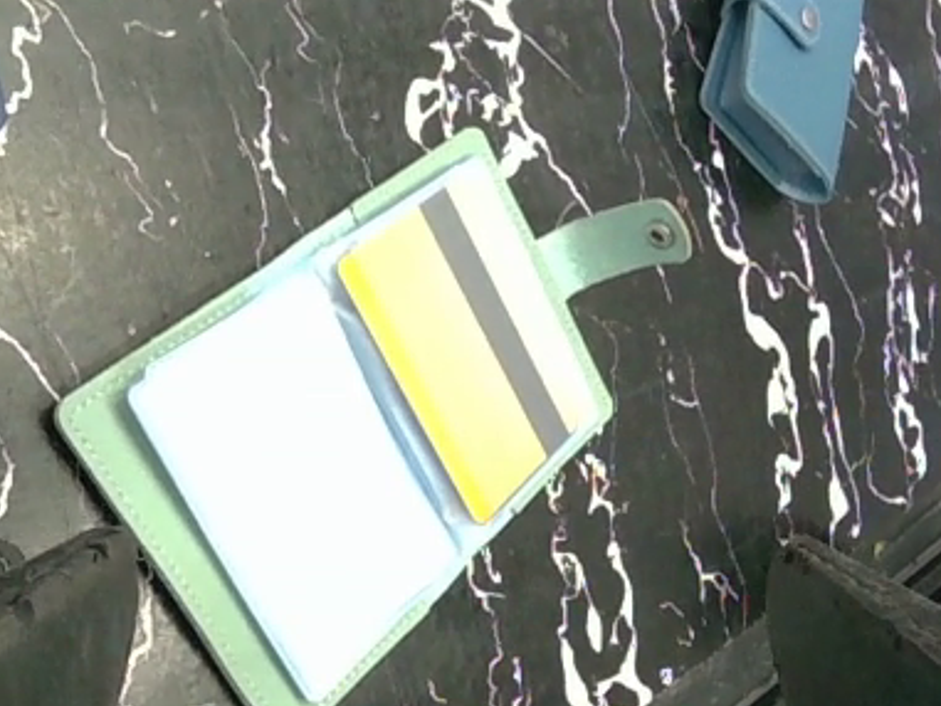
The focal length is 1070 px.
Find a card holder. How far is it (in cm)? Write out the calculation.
Pixel: (633, 238)
Endpoints: (308, 235), (506, 525)
Size in pixels = √((506 - 308)² + (525 - 235)²) = 351 px
Real size ≈ 9.9 cm
Depth = focal length × real size / size in pixels = 1070 × 9.9 / 351 = 30.2 cm
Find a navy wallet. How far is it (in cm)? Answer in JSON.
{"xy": [779, 82], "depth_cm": 40.4}
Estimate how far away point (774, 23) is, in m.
0.407
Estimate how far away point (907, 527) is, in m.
0.503
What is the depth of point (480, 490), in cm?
30.8
